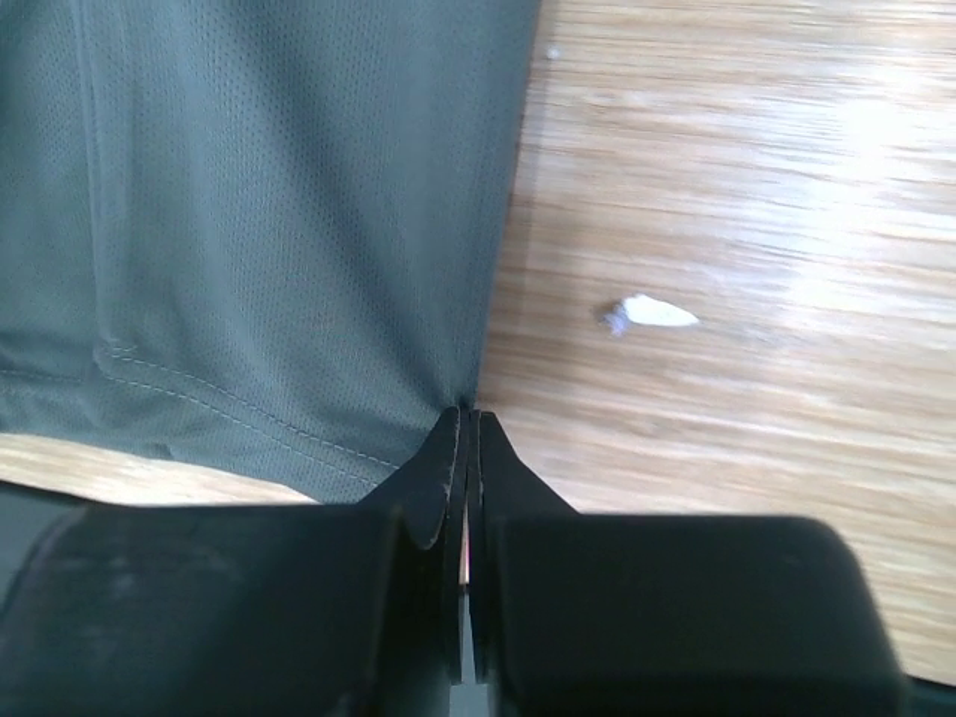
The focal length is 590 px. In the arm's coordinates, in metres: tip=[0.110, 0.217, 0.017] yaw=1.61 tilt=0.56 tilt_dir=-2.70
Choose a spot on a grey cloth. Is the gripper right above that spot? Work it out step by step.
Grey cloth: at (254, 193)
Going straight down, the gripper lands at: (476, 415)
Error right in the picture ≈ -0.054 m
Error up in the picture ≈ 0.056 m
Picture right, in the arm's axes = (cos(yaw), sin(yaw)) = (cos(1.61), sin(1.61)) = (-0.039, 0.999)
Picture up, in the arm's axes = (-sin(yaw), cos(yaw)) = (-0.999, -0.039)
Move = error right * picture right + error up * picture up = -0.054 * (-0.039, 0.999) + 0.056 * (-0.999, -0.039) = (-0.054, -0.056) m
Goal = tip + move = (0.110, 0.217) + (-0.054, -0.056) = (0.056, 0.161) m
Distance to move = sqrt((-0.054)^2 + (-0.056)^2) = 0.078 m
Lined up (within 0.02 m)? 0.078 >= 0.02, so no
